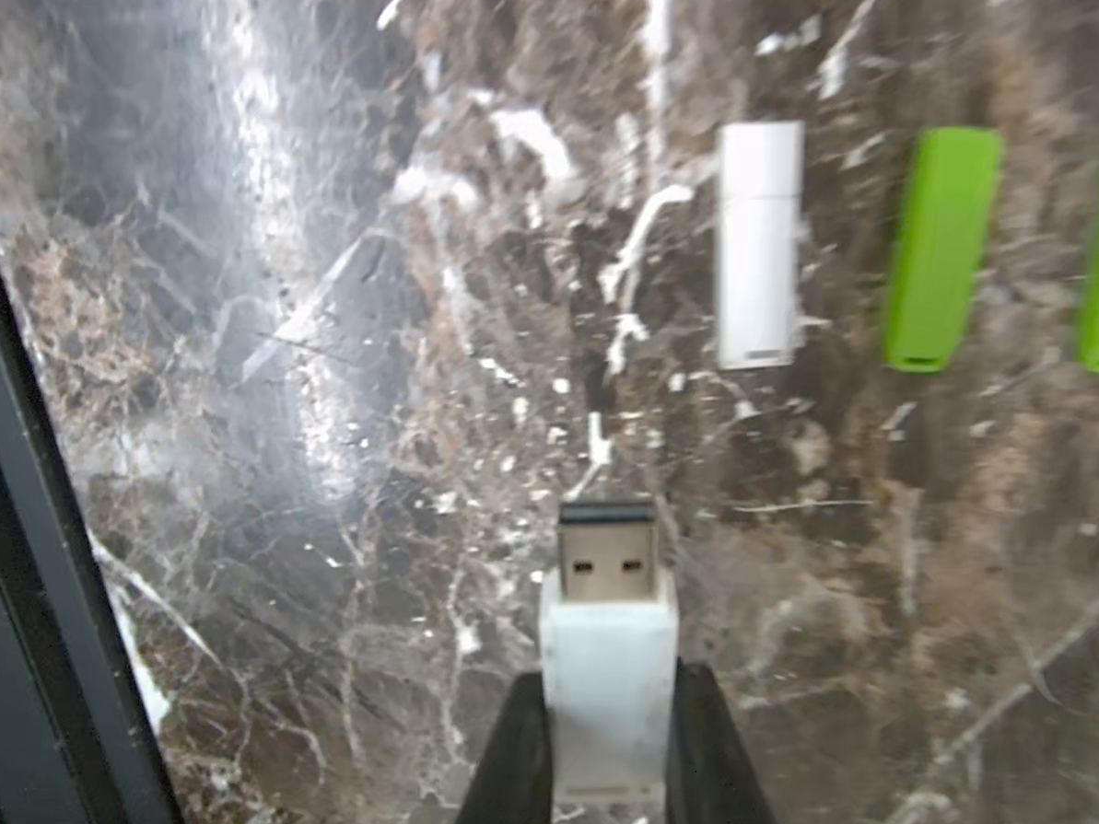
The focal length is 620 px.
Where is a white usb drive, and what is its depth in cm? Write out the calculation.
Position in the image: (602, 661)
Edge pixels: (540, 651), (677, 651)
Size in pixels = 677 - 540 = 137 px
Real size: about 1.8 cm
Depth = focal length * real size / size in pixels = 620 * 1.8 / 137 = 8.1 cm
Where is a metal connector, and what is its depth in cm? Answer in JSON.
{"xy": [606, 562], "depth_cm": 8.0}
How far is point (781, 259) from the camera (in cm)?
15.2
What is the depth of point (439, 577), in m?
0.171
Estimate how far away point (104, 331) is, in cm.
14.3
